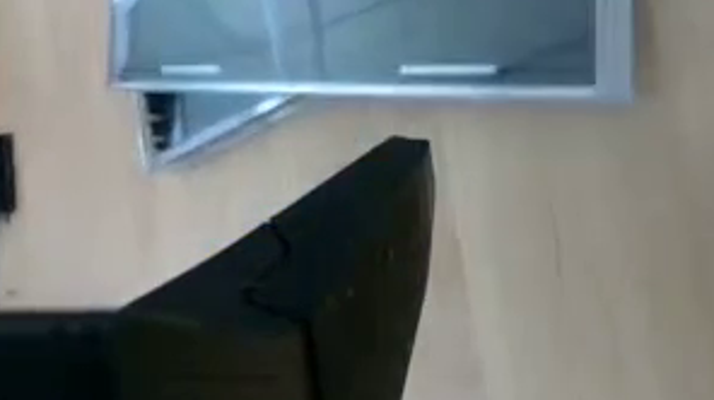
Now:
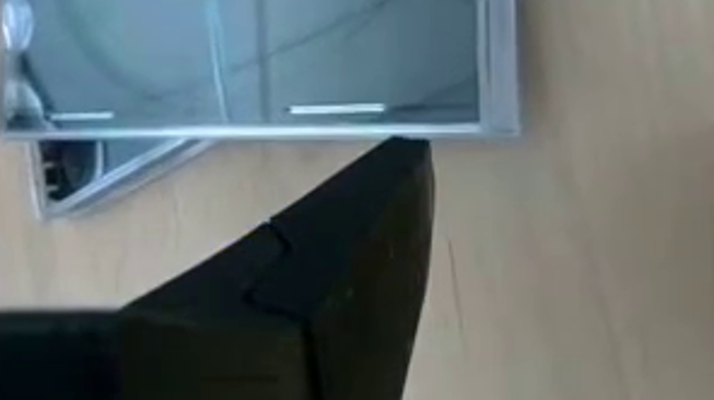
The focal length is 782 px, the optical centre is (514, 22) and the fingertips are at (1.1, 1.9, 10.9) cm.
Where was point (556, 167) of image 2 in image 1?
[667, 137]
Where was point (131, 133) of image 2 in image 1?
[237, 88]
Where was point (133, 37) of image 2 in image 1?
out of view
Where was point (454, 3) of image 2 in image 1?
out of view
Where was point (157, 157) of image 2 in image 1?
[262, 112]
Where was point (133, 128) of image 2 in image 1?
[240, 83]
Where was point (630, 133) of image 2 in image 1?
out of view
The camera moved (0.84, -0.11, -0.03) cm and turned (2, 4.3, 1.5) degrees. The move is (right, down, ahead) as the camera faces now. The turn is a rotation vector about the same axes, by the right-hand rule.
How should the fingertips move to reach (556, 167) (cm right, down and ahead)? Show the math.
In image 1: (667, 137)
Lens distortion: small
Without the rotation = (667, 137) rotated by (-2, -4.3, -1.5) degrees = (611, 160)
Parallax in x = 611 - 556 = 55 px
Pixels from centre = 611 - 514 = 97 px
Depth = (focal length · move right - pixels from centre · move ahead) / parallax = (782 · 0.84 - 97 · (-0.03)) / 55 = (656.88 - (-2.91)) / 55 = 659.79 / 55 = 12.0 cm
Right of the camera = (x - centre x) · depth / focal length = (556 - 514) · 12.0 / 782 = 0.6 cm
Down from the camera = (y - centre y) · depth / focal length = (167 - 22) · 12.0 / 782 = 2.2 cm
Offset = (right, down, depth) - fingertips = (0.6, 2.2, 12.0) - (1.1, 1.9, 10.9) = (-0.5, 0.3, 1.1) cm
If I closed now, would that point be between the fingertips? maybe
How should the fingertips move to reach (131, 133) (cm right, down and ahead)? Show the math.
In image 1: (237, 88)
Lens distortion: small
Without the rotation = (237, 88) rotated by (-2, -4.3, -1.5) degrees = (170, 126)
Parallax in x = 170 - 131 = 39 px
Pixels from centre = 170 - 514 = -344 px
Depth = (focal length · move right - pixels from centre · move ahead) / parallax = (782 · 0.84 - (-344) · (-0.03)) / 39 = (656.88 - 10.32) / 39 = 646.56 / 39 = 16.6 cm
Right of the camera = (x - centre x) · depth / focal length = (131 - 514) · 16.6 / 782 = -8.1 cm
Down from the camera = (y - centre y) · depth / focal length = (133 - 22) · 16.6 / 782 = 2.4 cm
Offset = (right, down, depth) - fingertips = (-8.1, 2.4, 16.6) - (1.1, 1.9, 10.9) = (-9.2, 0.5, 5.7) cm
If I closed now, would that point be between the fingertips? no
